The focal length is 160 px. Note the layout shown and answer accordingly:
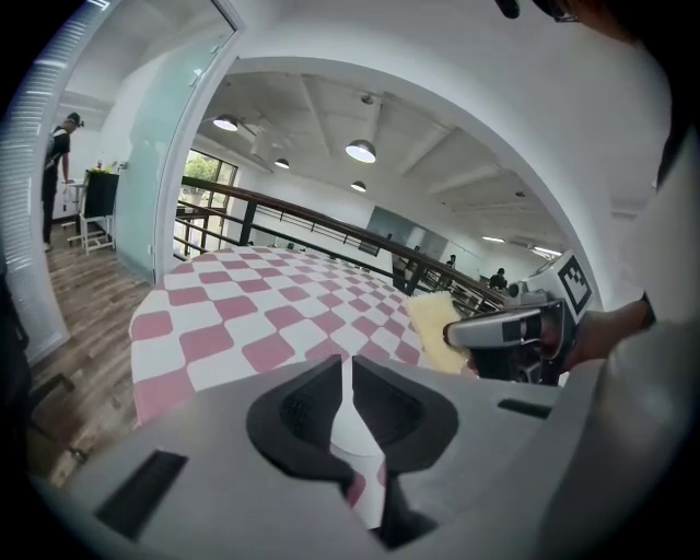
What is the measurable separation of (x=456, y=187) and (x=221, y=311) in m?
6.22

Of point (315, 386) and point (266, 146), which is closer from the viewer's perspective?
point (315, 386)

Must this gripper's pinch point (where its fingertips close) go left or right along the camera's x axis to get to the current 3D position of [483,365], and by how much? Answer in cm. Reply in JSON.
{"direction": "right", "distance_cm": 14.4}

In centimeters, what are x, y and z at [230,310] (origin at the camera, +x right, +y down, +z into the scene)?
(-25.3, 7.3, 30.4)

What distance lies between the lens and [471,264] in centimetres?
642.0

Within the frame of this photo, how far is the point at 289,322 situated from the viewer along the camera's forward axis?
351 mm

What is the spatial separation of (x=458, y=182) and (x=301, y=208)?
520.1 cm

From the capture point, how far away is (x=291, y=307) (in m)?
0.40

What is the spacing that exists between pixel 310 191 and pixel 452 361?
6.74m

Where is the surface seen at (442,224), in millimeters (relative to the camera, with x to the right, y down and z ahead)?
(3793, -2077, 5990)

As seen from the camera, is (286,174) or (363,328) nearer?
(363,328)

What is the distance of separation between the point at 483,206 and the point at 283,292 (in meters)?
6.74

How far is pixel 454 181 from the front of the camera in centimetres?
415.7

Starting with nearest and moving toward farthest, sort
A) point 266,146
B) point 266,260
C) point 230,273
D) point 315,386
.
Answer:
1. point 315,386
2. point 230,273
3. point 266,260
4. point 266,146

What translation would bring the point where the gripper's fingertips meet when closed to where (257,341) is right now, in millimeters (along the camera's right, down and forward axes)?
(-174, 67, 156)

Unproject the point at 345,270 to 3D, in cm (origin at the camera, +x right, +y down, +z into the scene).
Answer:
(-2.0, -2.8, 87.2)

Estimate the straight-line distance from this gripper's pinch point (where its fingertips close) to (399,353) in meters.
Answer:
0.33

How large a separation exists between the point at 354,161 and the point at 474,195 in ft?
14.05

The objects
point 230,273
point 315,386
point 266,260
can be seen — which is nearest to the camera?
point 315,386

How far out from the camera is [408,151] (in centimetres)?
384.8

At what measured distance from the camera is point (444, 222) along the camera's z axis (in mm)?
5942

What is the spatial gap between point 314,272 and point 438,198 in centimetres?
680.2

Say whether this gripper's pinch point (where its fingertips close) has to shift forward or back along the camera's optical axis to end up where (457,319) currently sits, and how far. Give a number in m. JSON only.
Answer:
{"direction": "forward", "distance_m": 0.052}

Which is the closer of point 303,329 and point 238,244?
point 303,329

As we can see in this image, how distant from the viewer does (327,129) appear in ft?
12.31

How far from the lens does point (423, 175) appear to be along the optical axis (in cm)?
483.2

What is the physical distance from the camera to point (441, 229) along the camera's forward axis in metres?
6.06
